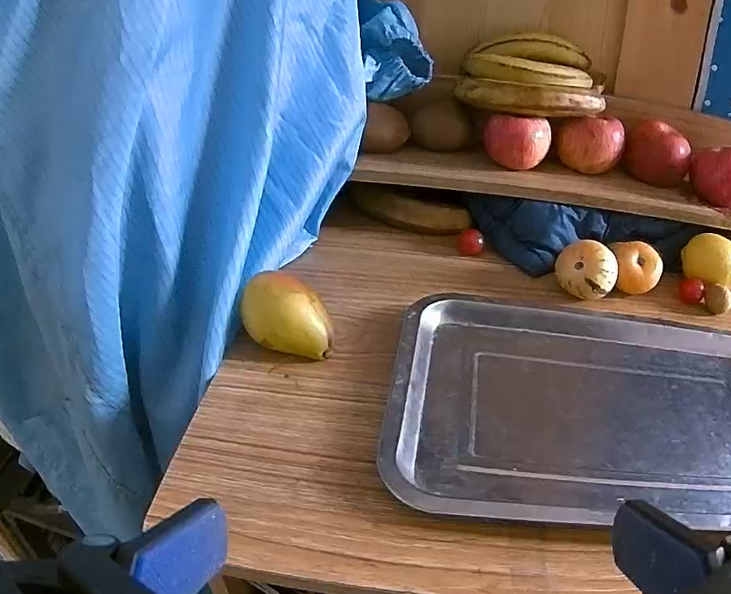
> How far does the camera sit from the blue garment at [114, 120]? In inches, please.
12.8 inches.
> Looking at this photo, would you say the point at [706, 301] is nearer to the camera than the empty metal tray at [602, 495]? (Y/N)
N.
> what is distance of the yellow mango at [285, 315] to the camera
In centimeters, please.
39.9 centimeters.
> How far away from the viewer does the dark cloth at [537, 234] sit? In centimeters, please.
52.7 centimeters.
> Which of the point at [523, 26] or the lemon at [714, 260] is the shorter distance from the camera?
The lemon at [714, 260].
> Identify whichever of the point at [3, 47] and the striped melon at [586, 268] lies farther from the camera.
The striped melon at [586, 268].
